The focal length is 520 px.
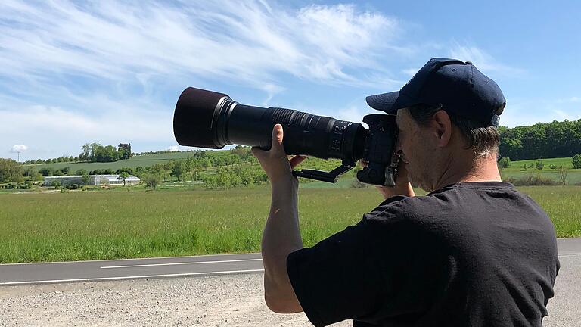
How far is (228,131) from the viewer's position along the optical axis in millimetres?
2215

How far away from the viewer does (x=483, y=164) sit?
1.43 m

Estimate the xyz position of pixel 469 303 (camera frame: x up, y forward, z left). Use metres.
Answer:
(-0.33, 1.25, -0.43)

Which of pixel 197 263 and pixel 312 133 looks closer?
pixel 312 133

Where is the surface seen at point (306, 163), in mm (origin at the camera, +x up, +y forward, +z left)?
(2, 2160, -64)

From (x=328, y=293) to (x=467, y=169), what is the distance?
512mm

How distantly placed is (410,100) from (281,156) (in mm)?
562

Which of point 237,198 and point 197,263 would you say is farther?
point 237,198

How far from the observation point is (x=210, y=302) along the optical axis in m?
6.91

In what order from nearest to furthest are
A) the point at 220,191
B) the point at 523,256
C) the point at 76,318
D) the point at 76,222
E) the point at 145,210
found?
the point at 523,256 < the point at 76,318 < the point at 76,222 < the point at 145,210 < the point at 220,191

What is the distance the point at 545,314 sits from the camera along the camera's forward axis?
145 centimetres

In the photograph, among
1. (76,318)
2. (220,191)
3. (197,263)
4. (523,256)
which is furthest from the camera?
(220,191)

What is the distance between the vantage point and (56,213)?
3306 cm

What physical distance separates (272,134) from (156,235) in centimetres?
1597

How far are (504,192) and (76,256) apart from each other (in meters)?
13.2

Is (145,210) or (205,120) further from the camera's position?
(145,210)

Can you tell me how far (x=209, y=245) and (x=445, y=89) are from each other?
43.9 feet

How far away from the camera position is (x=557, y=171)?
7188 centimetres

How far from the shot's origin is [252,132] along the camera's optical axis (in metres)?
2.13

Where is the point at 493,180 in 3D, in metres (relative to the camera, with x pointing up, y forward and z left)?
(-0.05, 1.43, -0.56)

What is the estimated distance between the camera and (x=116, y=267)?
36.0ft

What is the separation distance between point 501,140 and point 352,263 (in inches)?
25.1

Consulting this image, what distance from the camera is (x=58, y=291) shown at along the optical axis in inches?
322
